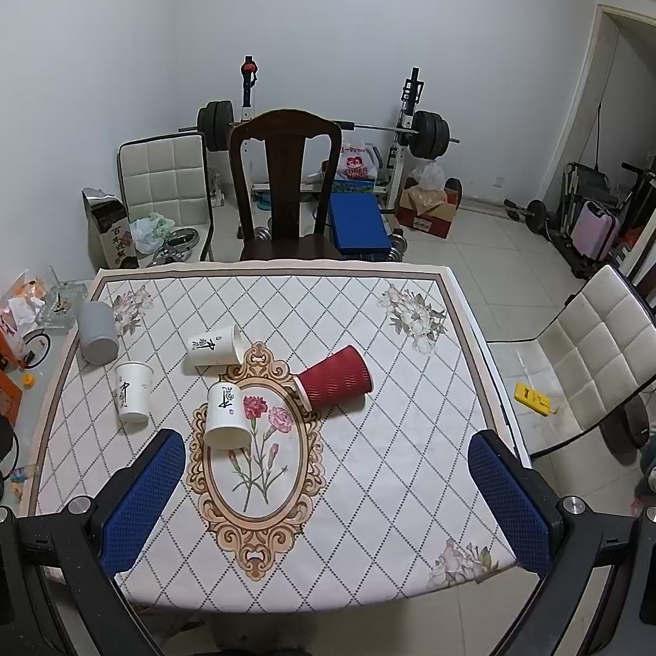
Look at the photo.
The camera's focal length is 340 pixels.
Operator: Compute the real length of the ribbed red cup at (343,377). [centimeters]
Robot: 11.3
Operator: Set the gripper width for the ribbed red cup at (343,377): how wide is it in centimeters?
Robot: 7.4
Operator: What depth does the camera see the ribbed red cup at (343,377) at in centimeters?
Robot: 52.5
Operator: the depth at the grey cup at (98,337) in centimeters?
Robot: 52.4
